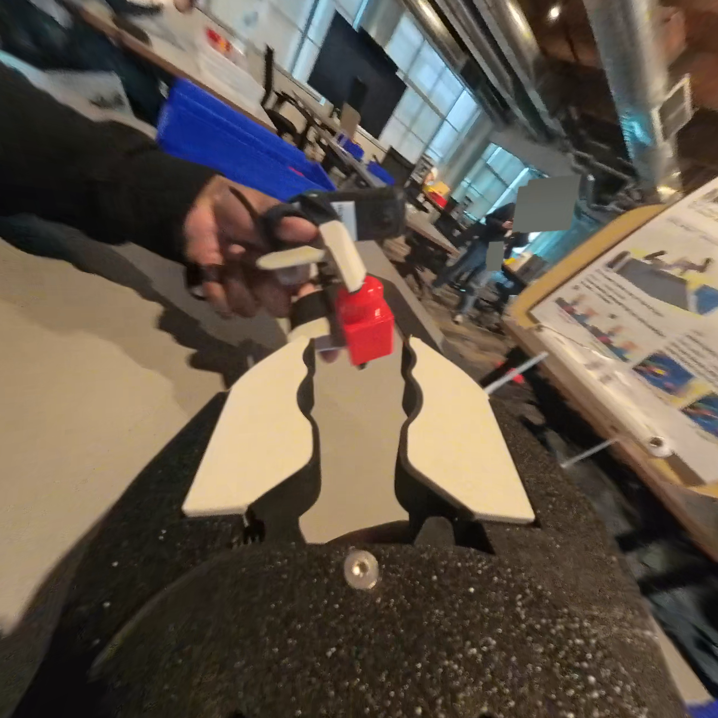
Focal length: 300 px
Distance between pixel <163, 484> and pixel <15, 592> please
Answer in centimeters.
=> 15.2 cm.
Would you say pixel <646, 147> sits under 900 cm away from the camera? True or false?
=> True.
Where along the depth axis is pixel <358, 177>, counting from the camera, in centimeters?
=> 297.2 cm.
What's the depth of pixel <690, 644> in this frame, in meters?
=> 1.533 m.
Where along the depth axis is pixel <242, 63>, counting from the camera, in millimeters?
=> 1748 mm.
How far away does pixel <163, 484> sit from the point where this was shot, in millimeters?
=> 65 mm.
